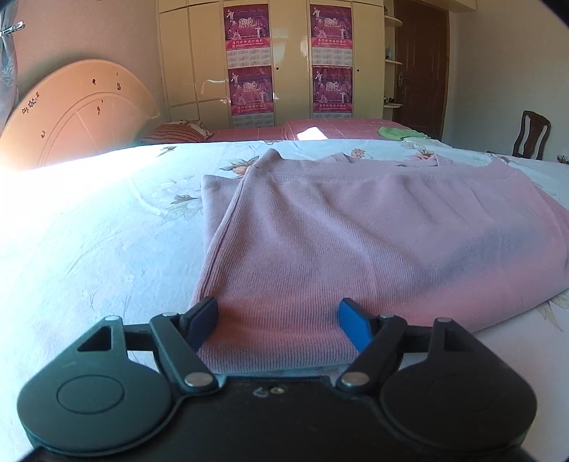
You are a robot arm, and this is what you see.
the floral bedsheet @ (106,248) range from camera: 0.209 m
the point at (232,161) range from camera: 0.358 m
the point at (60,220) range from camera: 0.251 m
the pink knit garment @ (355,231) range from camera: 0.197 m
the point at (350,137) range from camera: 1.353 m
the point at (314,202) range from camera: 0.237 m
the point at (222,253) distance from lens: 0.181 m
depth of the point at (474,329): 0.131 m
